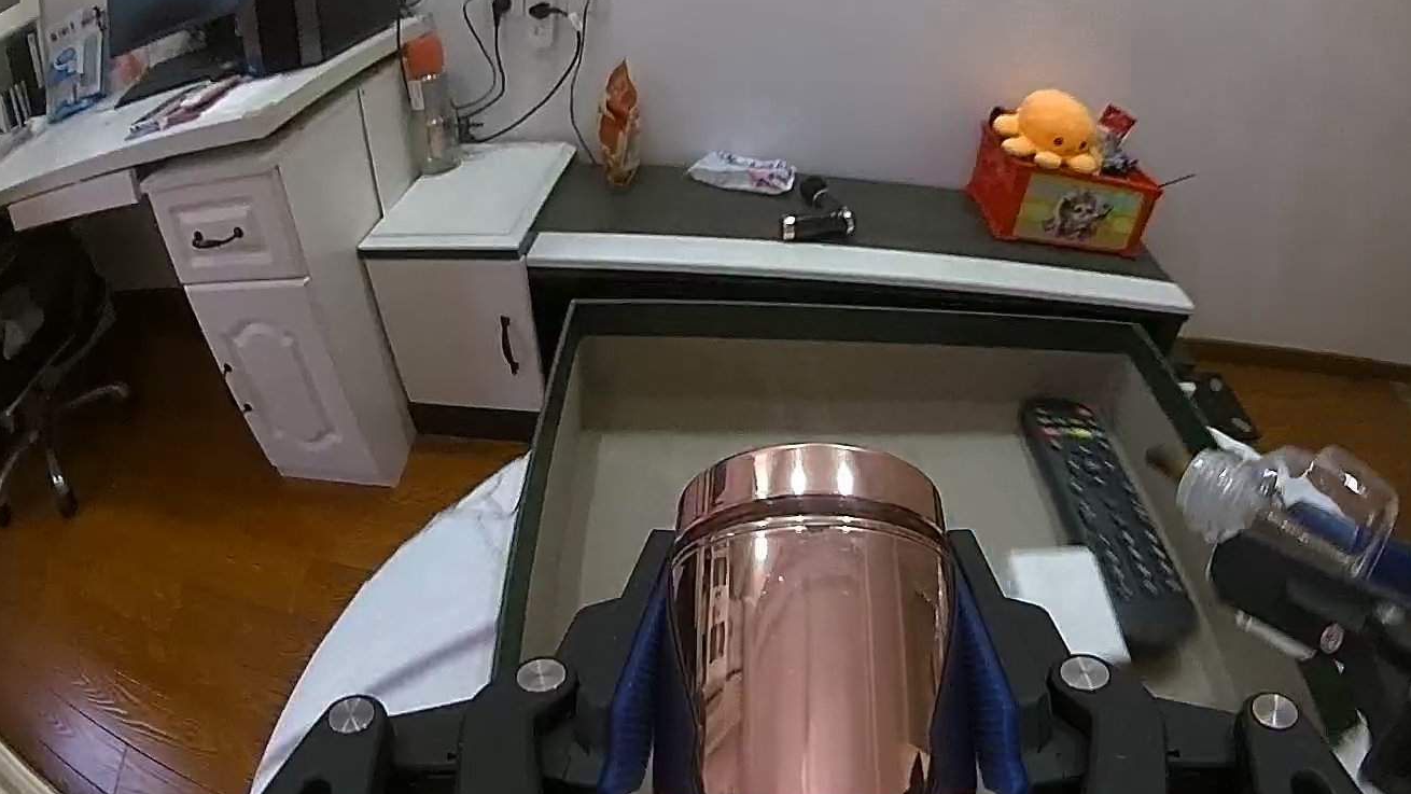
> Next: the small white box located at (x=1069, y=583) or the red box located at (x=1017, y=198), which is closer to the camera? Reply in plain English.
Measured from the camera, the closer of the small white box located at (x=1069, y=583) and the red box located at (x=1017, y=198) is the small white box.
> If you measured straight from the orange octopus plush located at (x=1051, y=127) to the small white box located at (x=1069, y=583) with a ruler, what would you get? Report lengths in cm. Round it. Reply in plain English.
The estimated distance from the small white box located at (x=1069, y=583) to the orange octopus plush located at (x=1051, y=127) is 103 centimetres.
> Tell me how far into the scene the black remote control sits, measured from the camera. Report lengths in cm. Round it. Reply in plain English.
In camera coordinates, the black remote control has a depth of 27 centimetres.
